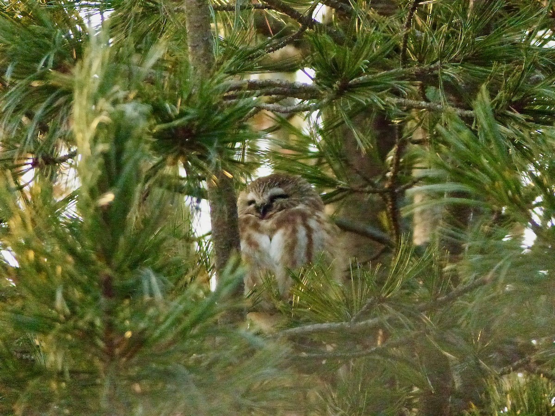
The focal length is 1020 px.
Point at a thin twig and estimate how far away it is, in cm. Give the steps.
Location: (366, 350)
Edge pixels: (297, 357), (423, 333)
Apparent size = sqrt((423 - 297)^2 + (357 - 333)^2) = 128 px
Physical size: about 13.7 cm
Depth = focal length * physical size / apparent size = 1020 * 13.7 / 128 = 109.2 cm
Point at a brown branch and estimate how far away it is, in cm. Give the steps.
Location: (385, 318)
Edge pixels: (275, 335), (491, 278)
Apparent size = sqrt((491 - 275)^2 + (335 - 278)^2) = 223 px
Physical size: about 22.6 cm
Depth = focal length * physical size / apparent size = 1020 * 22.6 / 223 = 103.4 cm
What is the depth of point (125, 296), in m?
0.826
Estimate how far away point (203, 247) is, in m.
1.155
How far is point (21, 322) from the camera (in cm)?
79.8
